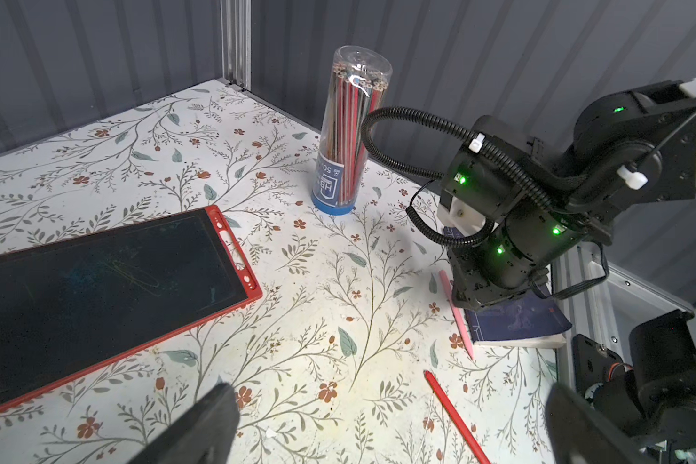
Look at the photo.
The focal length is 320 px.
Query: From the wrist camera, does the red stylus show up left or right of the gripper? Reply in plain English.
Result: The red stylus? right.
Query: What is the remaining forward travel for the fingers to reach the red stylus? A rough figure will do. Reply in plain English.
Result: Close to 173 mm.
